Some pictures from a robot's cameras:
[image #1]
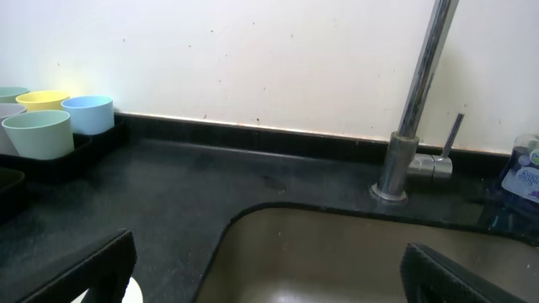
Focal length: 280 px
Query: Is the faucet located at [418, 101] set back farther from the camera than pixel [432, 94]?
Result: No
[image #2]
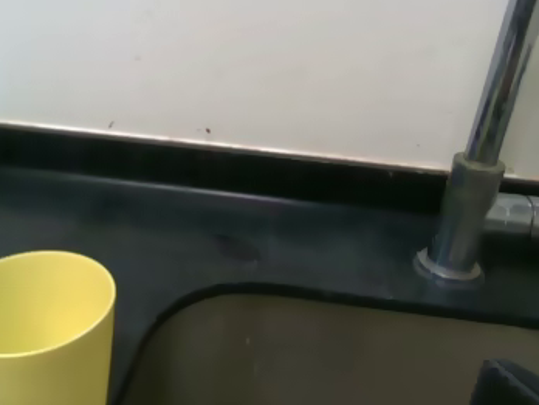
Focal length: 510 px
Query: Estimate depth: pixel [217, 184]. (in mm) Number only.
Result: 500
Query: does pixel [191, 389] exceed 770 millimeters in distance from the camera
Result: No
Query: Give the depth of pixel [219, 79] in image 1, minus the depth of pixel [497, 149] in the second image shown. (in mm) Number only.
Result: 107
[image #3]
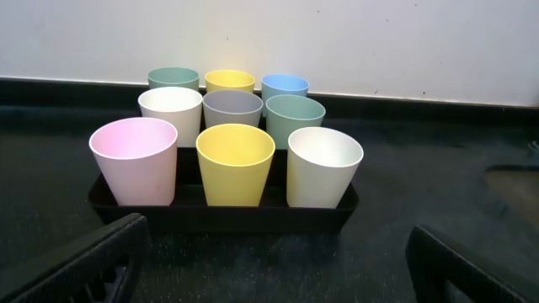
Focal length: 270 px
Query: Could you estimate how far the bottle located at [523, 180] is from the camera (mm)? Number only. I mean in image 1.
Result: 384
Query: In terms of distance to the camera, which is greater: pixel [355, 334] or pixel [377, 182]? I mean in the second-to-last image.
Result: pixel [377, 182]
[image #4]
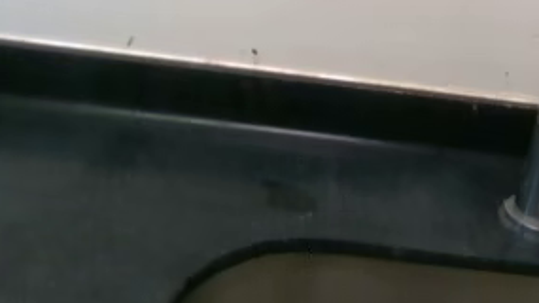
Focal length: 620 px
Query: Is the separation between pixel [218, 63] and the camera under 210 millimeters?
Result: No
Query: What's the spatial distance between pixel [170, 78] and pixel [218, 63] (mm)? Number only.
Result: 38
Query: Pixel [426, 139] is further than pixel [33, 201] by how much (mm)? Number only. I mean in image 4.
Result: 72
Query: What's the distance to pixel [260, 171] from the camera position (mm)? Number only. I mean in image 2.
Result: 493
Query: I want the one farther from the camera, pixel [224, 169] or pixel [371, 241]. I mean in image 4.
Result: pixel [224, 169]
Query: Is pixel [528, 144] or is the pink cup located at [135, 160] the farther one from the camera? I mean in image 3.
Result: pixel [528, 144]
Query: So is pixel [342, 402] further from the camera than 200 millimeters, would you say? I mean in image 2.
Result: Yes
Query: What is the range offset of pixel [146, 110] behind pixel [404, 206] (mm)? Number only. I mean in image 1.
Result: 146
